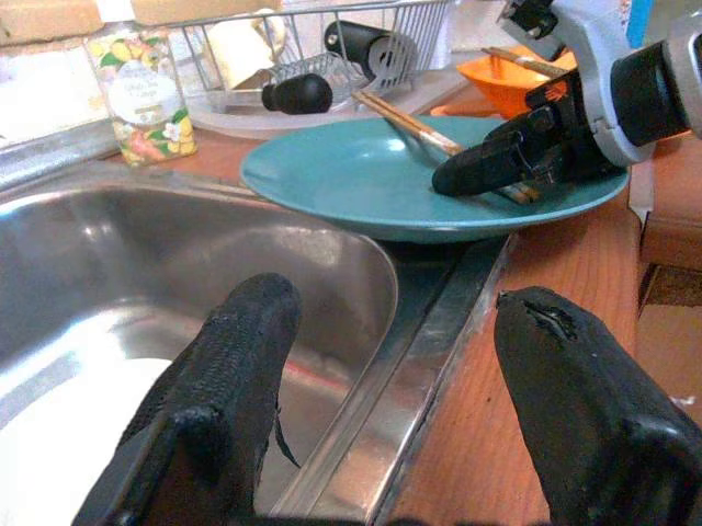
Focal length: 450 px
Guess how far point (x=226, y=221) is from the lens. (Unit: centimeters) Answer in JSON.
=> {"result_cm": 36.3}
i need the depth for point (x=85, y=203)
(Unit: centimeters) Answer in JSON.
=> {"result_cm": 39.9}
Is point (x=374, y=149) nearer to the point the photo was taken from than point (x=257, y=58)? Answer in JSON.
=> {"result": true}
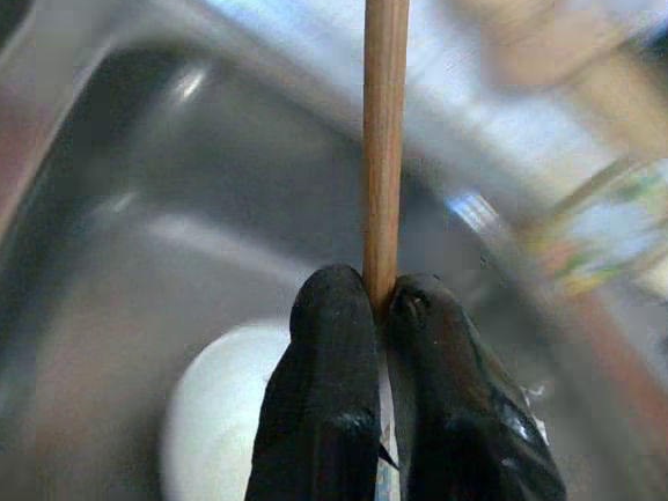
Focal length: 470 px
Guess how far point (x=244, y=230) is from the lens. (Unit: centimeters) Answer in JSON.
=> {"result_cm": 37.7}
i need the depth for point (x=337, y=371)
(Unit: centimeters) Answer in JSON.
=> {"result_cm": 6.4}
Is point (x=162, y=39) nearer to the point the photo was taken from than point (x=383, y=35)? Answer in JSON.
=> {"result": false}
